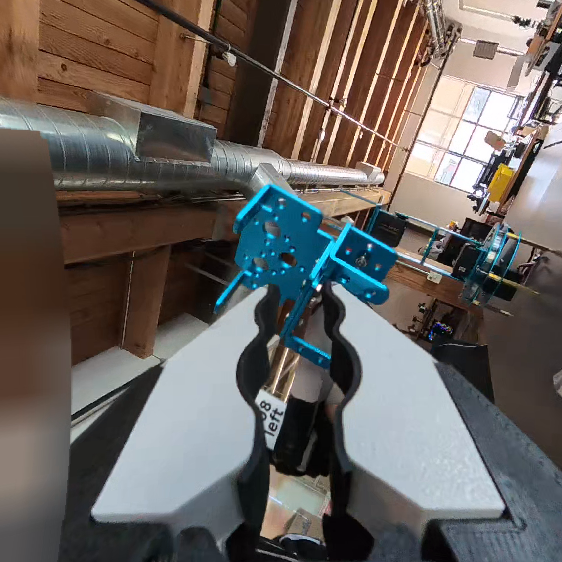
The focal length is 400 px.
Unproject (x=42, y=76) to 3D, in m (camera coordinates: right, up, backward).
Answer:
(-1.275, 1.071, -2.341)

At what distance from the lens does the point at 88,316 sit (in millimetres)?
3279

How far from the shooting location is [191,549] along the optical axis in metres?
0.06

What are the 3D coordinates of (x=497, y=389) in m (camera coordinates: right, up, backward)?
(0.260, -0.134, -0.453)

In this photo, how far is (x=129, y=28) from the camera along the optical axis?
273.3cm

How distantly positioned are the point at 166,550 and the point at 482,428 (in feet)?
0.20

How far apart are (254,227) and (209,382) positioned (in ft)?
0.28

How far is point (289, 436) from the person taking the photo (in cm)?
21.7

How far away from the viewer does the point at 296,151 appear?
16.291ft

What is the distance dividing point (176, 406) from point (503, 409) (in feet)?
1.40

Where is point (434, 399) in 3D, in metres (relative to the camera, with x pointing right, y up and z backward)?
(0.033, -0.026, -0.081)

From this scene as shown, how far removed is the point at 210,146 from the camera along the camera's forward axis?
105.89 inches

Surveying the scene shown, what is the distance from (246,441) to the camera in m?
0.07

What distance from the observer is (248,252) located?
6.49 inches

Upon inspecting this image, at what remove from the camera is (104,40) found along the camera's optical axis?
8.533 feet
